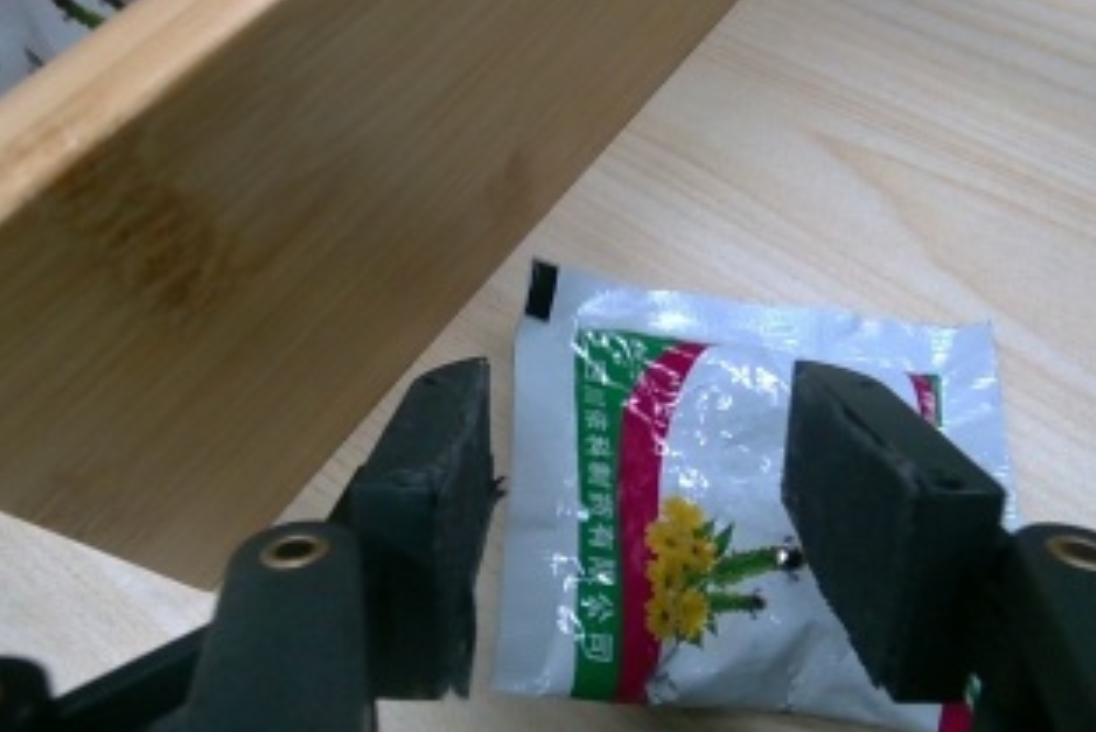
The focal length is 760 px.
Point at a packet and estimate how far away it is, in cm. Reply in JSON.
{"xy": [663, 604], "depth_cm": 11.4}
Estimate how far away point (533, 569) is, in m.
0.12
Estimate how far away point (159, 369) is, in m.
0.09
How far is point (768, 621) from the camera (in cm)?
11.2
